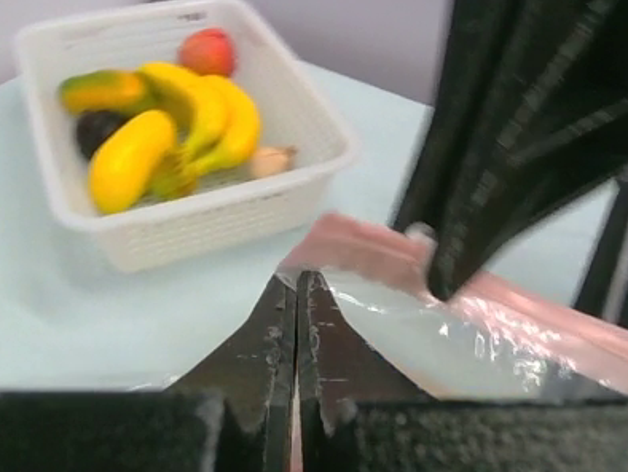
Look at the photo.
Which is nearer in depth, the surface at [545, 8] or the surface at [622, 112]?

the surface at [545, 8]

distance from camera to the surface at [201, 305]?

I'd say 52.9 cm.

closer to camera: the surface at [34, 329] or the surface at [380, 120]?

The surface at [34, 329].

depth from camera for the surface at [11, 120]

68.5 cm.

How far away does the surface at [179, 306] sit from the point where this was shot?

I'd say 52.6 cm.

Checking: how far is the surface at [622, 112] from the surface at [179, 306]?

I get 42.0 cm.

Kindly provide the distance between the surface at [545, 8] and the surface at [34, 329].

About 47.1 cm apart.

